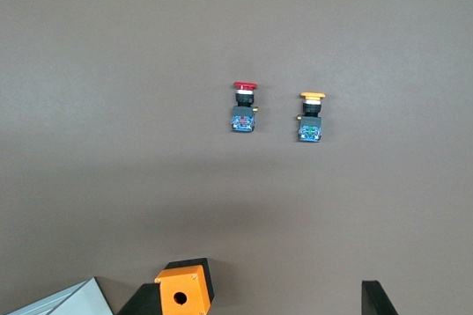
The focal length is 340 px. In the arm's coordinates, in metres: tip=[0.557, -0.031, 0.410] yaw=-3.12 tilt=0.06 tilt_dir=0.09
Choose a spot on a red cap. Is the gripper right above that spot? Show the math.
Red cap: at (241, 85)
Going straight down, the gripper lands at: (289, 170)
Error right in the picture: about -0.072 m
Error up in the picture: about 0.137 m
Picture right, in the arm's axes = (cos(yaw), sin(yaw)) = (cos(-3.12), sin(-3.12)) = (-1.000, -0.022)
Picture up, in the arm's axes = (-sin(yaw), cos(yaw)) = (0.022, -1.000)
Move = error right * picture right + error up * picture up = -0.072 * (-1.000, -0.022) + 0.137 * (0.022, -1.000) = (0.075, -0.135) m
Target = tip + move = (0.557, -0.031) + (0.075, -0.135) = (0.632, -0.166) m
Distance to move = sqrt(0.075^2 + (-0.135)^2) = 0.154 m
Lined up (within 0.02 m)? 0.154 >= 0.02, so no
